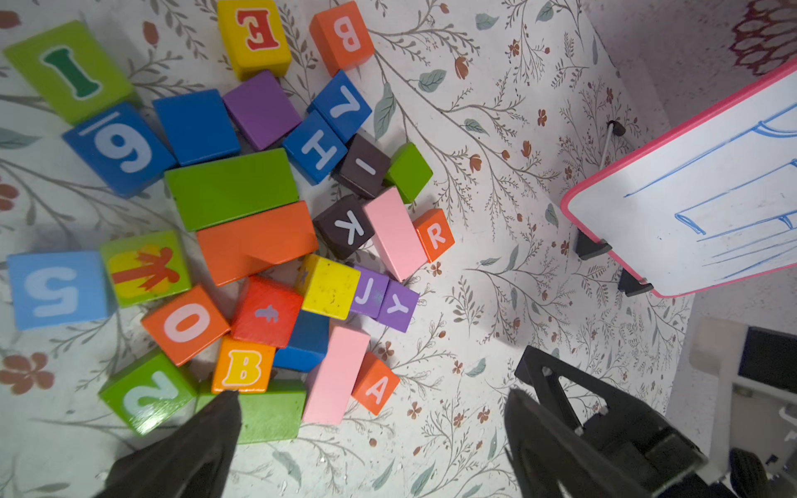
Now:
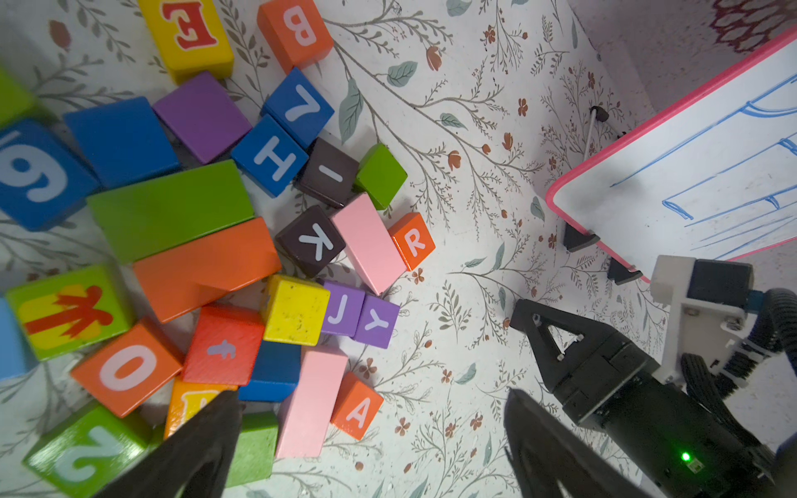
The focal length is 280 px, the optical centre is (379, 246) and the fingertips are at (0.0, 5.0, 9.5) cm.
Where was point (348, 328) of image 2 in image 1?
[372, 309]
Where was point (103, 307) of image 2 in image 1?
[172, 266]
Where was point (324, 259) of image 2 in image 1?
[355, 244]
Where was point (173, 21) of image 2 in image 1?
[245, 26]
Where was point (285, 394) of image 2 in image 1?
[313, 363]
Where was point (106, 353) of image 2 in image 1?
[169, 308]
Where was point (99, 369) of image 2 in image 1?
[164, 321]
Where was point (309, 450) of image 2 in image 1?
[331, 418]
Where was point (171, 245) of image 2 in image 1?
[228, 219]
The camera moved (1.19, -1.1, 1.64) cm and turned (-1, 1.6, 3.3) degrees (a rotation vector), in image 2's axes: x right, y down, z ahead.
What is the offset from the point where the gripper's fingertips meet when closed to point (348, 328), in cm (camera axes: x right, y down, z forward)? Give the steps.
Same point in image 1: (372, 309)
Lens distortion: small
Corrected for the turn = (372, 309) rotated by (1, -1.6, -3.3) degrees = (368, 304)
Disparity in y = 304 - 328 = -24 px
Pixels from centre = 304 - 246 = 58 px
Depth = (focal length * move down - pixels from centre * move ahead) / disparity = (280 * (-1.1) - 58 * 1.64) / (-24) = (-308 - 95.12) / (-24) = -403.12 / (-24) = 16.8 cm
Right of the camera ~ -1.9 cm
Down from the camera ~ 4.6 cm
Offset = (right, down, depth) - fingertips = (-1.9, 4.6, 16.8) - (0.0, 5.0, 9.5) = (-1.9, -0.4, 7.3) cm
If I closed now, would that point be between the fingertips? no
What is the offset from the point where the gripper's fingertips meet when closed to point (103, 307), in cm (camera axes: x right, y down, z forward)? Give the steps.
Same point in image 1: (172, 266)
Lens distortion: small
Corrected for the turn = (172, 266) rotated by (1, -1.6, -3.3) degrees = (161, 274)
Disparity in x = 161 - 103 = 58 px
Pixels from centre = 161 - 379 = -218 px
Depth = (focal length * move right - pixels from centre * move ahead) / disparity = (280 * 1.19 - (-218) * 1.64) / 58 = (333.2 - (-357.52)) / 58 = 690.72 / 58 = 11.9 cm
Right of the camera ~ -11.8 cm
Down from the camera ~ 2.4 cm
Offset = (right, down, depth) - fingertips = (-11.8, 2.4, 11.9) - (0.0, 5.0, 9.5) = (-11.8, -2.6, 2.4) cm
If I closed now, would that point be between the fingertips? no
